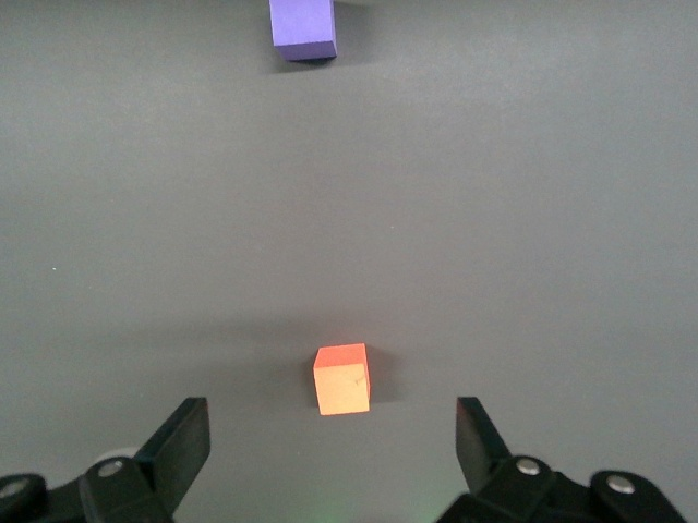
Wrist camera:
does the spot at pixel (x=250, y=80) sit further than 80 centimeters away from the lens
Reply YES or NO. NO.
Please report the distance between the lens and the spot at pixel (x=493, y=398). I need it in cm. I'd say 55.6 centimeters.
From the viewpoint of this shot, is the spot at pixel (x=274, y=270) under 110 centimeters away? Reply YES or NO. YES.
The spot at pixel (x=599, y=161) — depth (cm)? 49.0 centimeters or so.
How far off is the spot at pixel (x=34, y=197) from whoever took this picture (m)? That's 0.529 meters.
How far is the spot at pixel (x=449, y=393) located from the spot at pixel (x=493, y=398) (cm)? Straight line: 5.8 centimeters.
